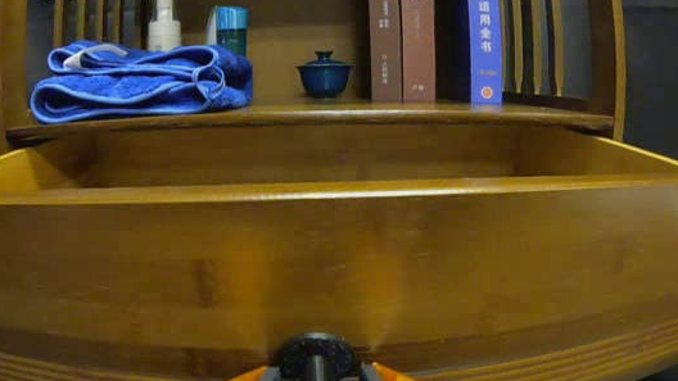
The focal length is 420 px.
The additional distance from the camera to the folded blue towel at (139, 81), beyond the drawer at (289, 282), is 6.5 inches.
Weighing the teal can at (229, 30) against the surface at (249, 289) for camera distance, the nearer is the surface at (249, 289).
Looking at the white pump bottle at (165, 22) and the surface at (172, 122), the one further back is the white pump bottle at (165, 22).
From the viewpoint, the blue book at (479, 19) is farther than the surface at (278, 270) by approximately 12.0 inches.
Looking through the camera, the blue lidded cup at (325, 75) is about 19.8 inches away.
